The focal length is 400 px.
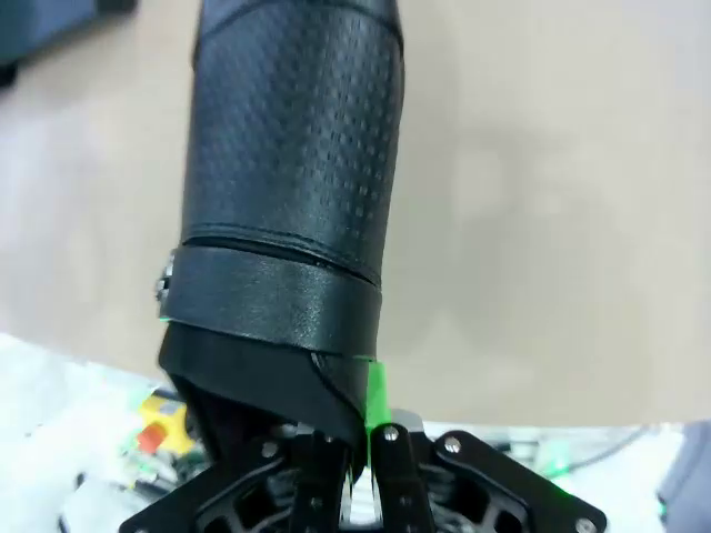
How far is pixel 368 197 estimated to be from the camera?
0.105 metres

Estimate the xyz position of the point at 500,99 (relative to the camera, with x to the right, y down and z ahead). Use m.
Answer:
(0.104, -0.126, 0.260)

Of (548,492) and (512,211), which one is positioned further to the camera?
(512,211)

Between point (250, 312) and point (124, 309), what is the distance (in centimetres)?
36.7

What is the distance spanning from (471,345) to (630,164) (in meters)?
0.194

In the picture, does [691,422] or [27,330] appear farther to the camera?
[27,330]

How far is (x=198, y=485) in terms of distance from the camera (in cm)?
8.0

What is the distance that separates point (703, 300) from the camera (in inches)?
10.17

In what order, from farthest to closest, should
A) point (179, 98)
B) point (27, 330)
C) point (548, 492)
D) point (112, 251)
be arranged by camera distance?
1. point (27, 330)
2. point (112, 251)
3. point (179, 98)
4. point (548, 492)

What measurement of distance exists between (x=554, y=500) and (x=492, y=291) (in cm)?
23.7

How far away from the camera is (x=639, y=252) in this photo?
0.868ft

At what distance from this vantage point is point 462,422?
0.336m

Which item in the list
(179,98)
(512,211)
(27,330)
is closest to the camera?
(512,211)

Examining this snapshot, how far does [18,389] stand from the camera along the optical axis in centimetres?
48.5

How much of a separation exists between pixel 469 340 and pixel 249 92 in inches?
10.56

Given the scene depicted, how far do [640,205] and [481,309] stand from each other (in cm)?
15.5

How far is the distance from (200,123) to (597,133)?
275mm

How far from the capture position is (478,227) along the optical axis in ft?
0.948

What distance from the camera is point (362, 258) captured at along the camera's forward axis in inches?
4.13

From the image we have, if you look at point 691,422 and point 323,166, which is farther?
point 691,422

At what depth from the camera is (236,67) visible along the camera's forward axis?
0.095 m

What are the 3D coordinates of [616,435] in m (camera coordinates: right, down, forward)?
(0.353, 0.219, 0.436)

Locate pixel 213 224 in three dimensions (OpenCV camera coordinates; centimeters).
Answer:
(-3.6, -1.2, 9.7)
